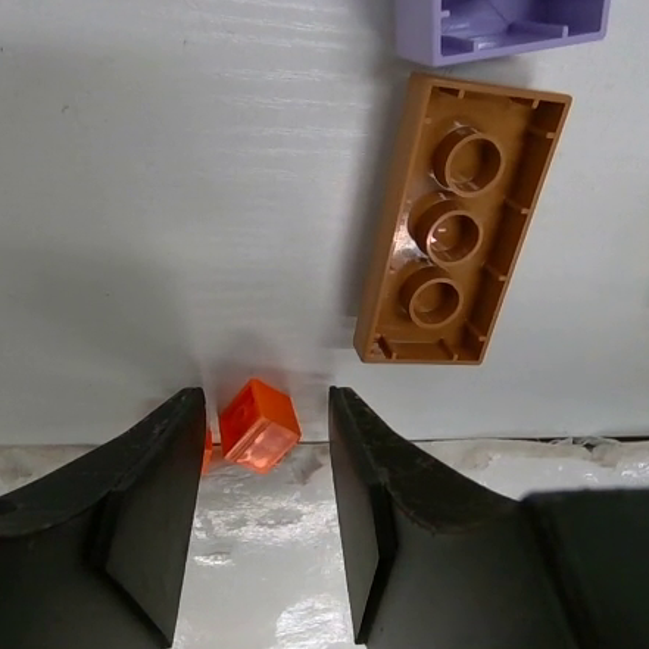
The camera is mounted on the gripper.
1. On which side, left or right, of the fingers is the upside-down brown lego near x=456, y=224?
right
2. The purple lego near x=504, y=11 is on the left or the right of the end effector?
right
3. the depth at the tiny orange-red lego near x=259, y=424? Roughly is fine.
roughly 14cm
